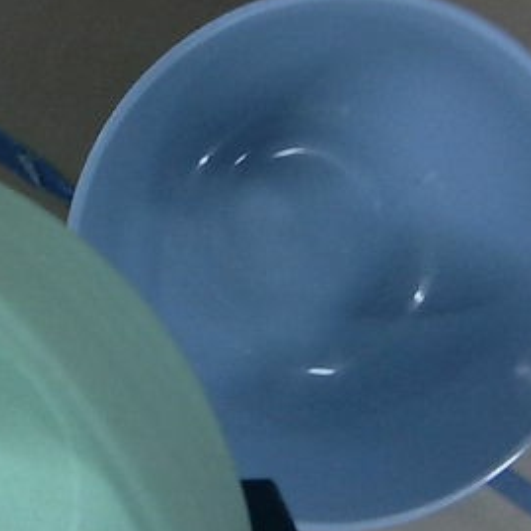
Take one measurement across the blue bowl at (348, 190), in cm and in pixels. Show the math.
Real size ≈ 14.7 cm
Edges: (221, 19), (518, 452)
Size in pixels = √((518 - 221)² + (452 - 19)²) = 525 px
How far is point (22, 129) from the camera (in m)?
0.313
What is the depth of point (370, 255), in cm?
31.1
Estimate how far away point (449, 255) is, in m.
0.301
